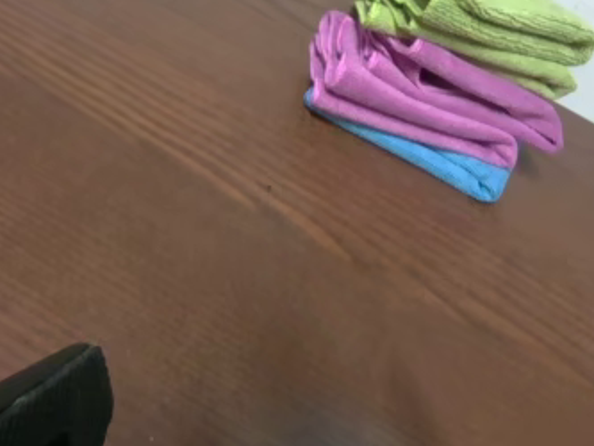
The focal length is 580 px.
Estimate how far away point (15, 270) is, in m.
0.242
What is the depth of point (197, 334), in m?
0.254
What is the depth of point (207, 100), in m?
0.377
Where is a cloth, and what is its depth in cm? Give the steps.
Location: (480, 179)
Opposite edges: (310, 110), (502, 188)
Apparent size = sqrt((502 - 310)^2 + (188 - 110)^2) = 207 px
Actual size ≈ 14.8 cm
Distance = focal length * actual size / apparent size = 580 * 14.8 / 207 = 41.5 cm
